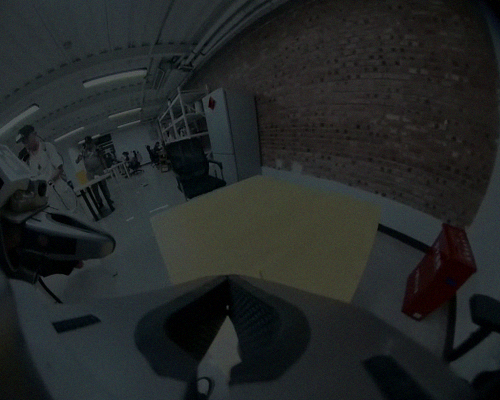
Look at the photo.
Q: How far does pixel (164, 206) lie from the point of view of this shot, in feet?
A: 6.9
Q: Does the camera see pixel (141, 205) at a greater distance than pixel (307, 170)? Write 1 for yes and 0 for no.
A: 1
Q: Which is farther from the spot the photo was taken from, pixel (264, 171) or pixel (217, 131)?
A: pixel (264, 171)
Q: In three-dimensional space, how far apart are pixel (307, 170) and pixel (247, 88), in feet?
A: 4.7
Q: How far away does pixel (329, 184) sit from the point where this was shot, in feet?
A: 5.2
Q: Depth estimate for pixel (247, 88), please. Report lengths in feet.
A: 5.9
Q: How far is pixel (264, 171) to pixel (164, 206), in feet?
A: 5.7
